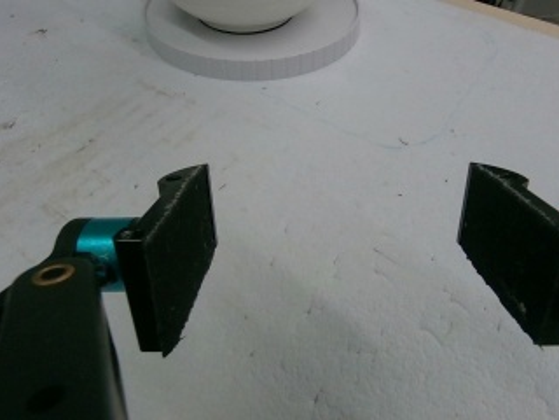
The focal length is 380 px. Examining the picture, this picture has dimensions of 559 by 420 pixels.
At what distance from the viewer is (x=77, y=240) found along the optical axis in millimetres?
86

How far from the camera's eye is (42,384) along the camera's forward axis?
5.1cm

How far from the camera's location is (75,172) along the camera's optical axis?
0.679 feet

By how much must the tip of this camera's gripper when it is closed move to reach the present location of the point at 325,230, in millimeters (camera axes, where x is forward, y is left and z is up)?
(68, -5, -1)

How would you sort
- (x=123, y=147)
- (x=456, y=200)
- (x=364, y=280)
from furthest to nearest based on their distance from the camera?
1. (x=123, y=147)
2. (x=456, y=200)
3. (x=364, y=280)

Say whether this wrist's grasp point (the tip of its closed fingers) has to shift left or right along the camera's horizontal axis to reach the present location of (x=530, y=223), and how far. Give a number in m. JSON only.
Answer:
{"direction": "right", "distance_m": 0.040}

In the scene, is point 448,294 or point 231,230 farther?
point 231,230

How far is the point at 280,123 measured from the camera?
228 millimetres

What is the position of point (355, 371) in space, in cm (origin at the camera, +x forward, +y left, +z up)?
(13.9, -2.9, -6.0)

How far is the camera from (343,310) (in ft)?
0.506

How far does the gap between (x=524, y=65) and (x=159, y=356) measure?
300mm

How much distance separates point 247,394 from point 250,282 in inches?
1.75

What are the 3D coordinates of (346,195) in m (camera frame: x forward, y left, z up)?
(0.192, -0.035, 0.008)

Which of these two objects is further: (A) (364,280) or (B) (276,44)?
(B) (276,44)

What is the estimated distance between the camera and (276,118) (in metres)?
0.231

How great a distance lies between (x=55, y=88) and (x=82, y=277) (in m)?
0.230

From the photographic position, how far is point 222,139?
8.67 inches

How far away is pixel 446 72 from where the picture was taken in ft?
0.851

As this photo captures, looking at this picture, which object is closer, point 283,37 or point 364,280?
point 364,280

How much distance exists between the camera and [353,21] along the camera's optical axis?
0.921 feet

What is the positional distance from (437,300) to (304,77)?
0.170 metres

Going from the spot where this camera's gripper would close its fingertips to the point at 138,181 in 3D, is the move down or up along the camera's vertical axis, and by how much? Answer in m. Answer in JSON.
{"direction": "up", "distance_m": 0.023}

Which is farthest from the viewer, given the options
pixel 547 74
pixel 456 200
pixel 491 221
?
pixel 547 74

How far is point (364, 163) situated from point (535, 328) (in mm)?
136

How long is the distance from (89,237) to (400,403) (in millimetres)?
115

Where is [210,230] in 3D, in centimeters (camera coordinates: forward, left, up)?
(11.7, 2.1, -0.6)

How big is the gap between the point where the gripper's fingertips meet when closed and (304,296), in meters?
0.055
